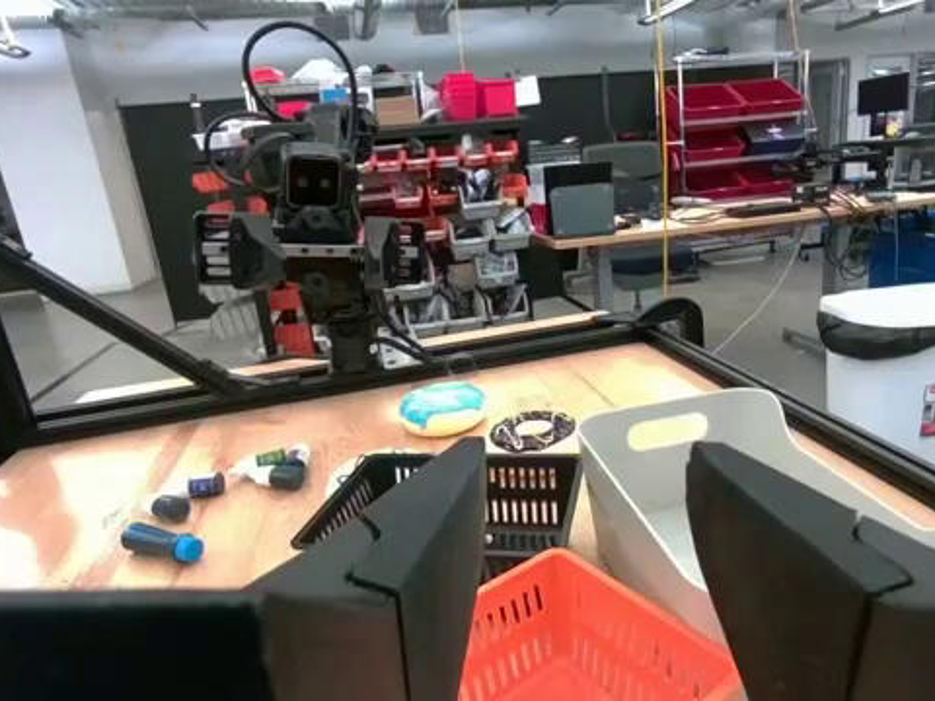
> Is the small bottle at <145, 538> left or right of the gripper, and by how much? Roughly is fine. Tell me briefly.
My estimate is 272 millimetres to the left.
> What is the Euclidean distance from the gripper fingertips to the orange basket at <573, 641>? Roughly is fine. Tell me briefly.
Looks like 220 millimetres.
> How far ahead, along the approach direction, is the small bottle at <145, 538> from the gripper fingers? Roughly is fine. Tell me briefly.
263 millimetres along the approach axis.
